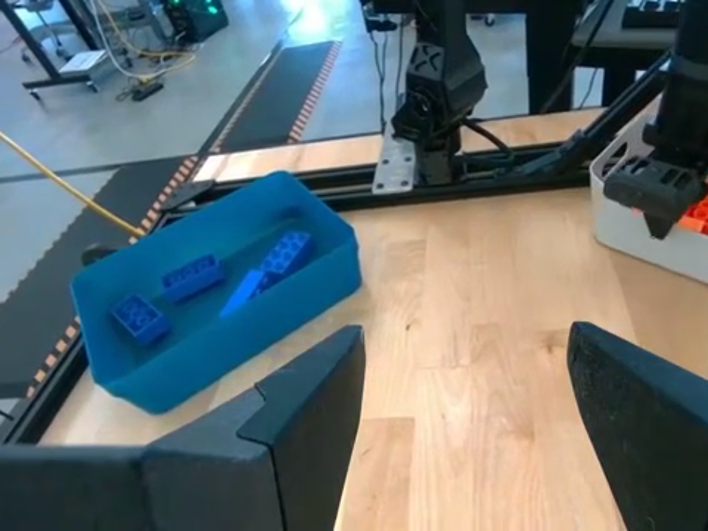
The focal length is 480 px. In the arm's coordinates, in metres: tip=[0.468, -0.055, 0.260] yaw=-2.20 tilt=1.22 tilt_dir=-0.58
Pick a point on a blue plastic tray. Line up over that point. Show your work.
Blue plastic tray: at (155, 375)
Spot straight below the gripper: below the image
Gap right in the image ≈ -0.266 m
Gap up in the image ≈ 0.173 m
Image right, in the arm's axes = (cos(yaw), sin(yaw)) = (cos(-2.20), sin(-2.20)) = (-0.589, -0.808)
Image up, in the arm's axes = (-sin(yaw), cos(yaw)) = (0.808, -0.589)
Move = gap right × image right + gap up × image up = -0.266 × (-0.589, -0.808) + 0.173 × (0.808, -0.589) = (0.296, 0.113) m
Goal = tip + move = (0.468, -0.055) + (0.296, 0.113) = (0.764, 0.058) m
Distance to move = √(0.296² + 0.113²) = 0.317 m
Lined up already (within 0.02 m)? 0.317 ≥ 0.02, so no
